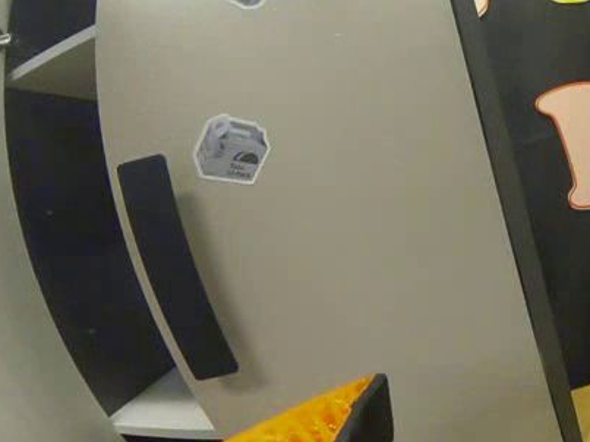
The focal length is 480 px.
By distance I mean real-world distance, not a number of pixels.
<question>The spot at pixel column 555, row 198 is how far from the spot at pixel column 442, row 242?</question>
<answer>about 72.8 centimetres</answer>
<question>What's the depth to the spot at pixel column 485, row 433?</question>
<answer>about 31.9 centimetres</answer>
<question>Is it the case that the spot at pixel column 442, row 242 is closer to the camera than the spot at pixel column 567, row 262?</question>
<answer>yep</answer>
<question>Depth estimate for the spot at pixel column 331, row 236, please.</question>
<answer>about 31.5 centimetres</answer>
